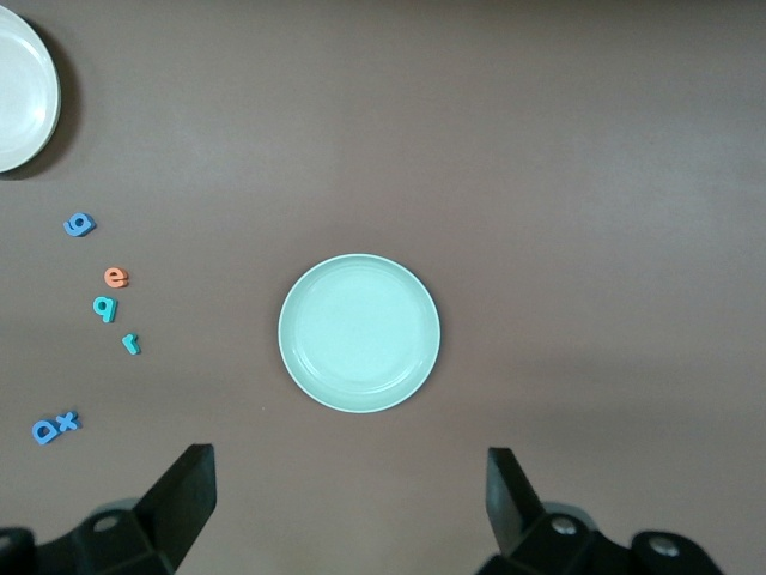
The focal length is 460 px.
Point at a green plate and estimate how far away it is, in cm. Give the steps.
Location: (360, 334)
Edge pixels: (279, 333), (439, 333)
Size in the image = 439 - 279 = 160 px
Actual size: about 19.7 cm
Depth = focal length * actual size / size in the image = 460 * 19.7 / 160 = 56.6 cm
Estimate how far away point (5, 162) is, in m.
0.568
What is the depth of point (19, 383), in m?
0.618
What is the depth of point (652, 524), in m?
0.608
